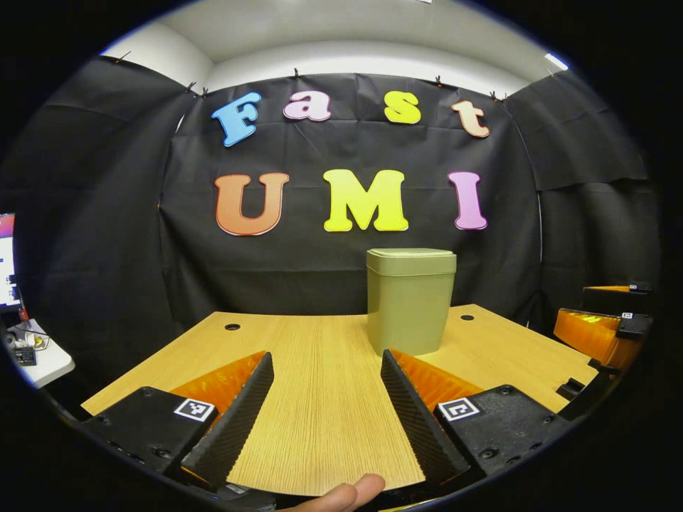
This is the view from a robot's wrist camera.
Pixel [357, 345] sits 54.8 cm from the camera.
Looking at pixel [363, 162] and pixel [230, 350], the camera sits closer to pixel [230, 350].
Comparing how far pixel [434, 256] and pixel [324, 427] are from the camera, the farther is pixel [434, 256].
The depth of pixel [494, 195] minus the depth of pixel [292, 366] comes out to 40.5 cm.
The distance from pixel [434, 256] to pixel [292, 366] is 41.3 cm.
